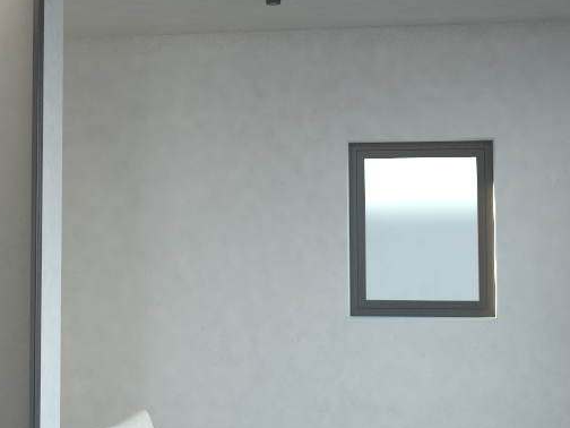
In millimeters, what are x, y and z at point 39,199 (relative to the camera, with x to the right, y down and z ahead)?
(-1089, -63, 4406)

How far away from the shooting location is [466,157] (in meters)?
6.35

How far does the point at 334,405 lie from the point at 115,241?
172 centimetres

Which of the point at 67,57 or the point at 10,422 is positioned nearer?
the point at 10,422

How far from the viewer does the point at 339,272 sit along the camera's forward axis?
6.23m

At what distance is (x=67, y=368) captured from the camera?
6437 millimetres

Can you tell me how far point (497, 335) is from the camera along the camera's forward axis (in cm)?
610

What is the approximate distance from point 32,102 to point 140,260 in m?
2.21

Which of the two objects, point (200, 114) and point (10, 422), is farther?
point (200, 114)

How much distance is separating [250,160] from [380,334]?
1.34m

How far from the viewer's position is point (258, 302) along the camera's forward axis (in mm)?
6286

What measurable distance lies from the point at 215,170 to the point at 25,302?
7.44ft

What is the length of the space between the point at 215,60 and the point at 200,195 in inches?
34.0

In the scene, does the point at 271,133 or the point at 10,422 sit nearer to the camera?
the point at 10,422

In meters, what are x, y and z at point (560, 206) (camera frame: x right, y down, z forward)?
(1.65, -0.05, 6.07)

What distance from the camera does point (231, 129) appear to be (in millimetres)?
6327

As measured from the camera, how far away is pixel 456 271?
20.8 ft

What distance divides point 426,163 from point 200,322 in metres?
1.74

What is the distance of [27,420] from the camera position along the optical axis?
14.1 feet

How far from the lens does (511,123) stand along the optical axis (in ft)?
20.0

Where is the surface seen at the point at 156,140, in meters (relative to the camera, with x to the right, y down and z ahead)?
(-0.82, -0.47, 6.39)
